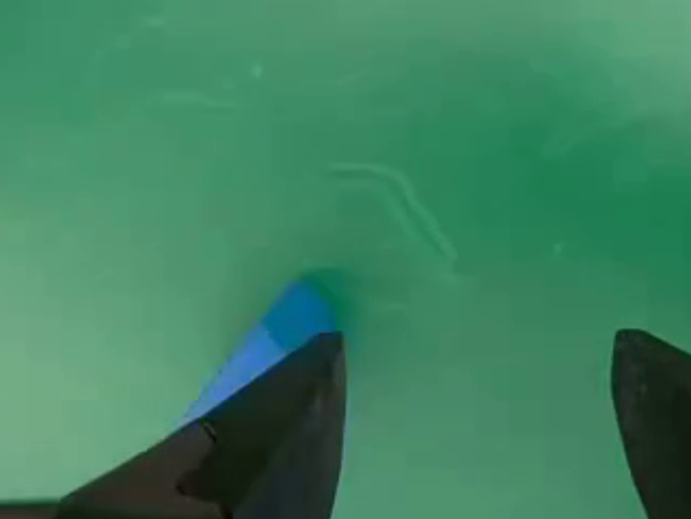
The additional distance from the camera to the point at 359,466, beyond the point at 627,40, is four centimetres.
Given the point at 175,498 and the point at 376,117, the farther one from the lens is the point at 376,117.
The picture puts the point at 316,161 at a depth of sixteen centimetres.
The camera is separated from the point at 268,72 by sixteen centimetres.
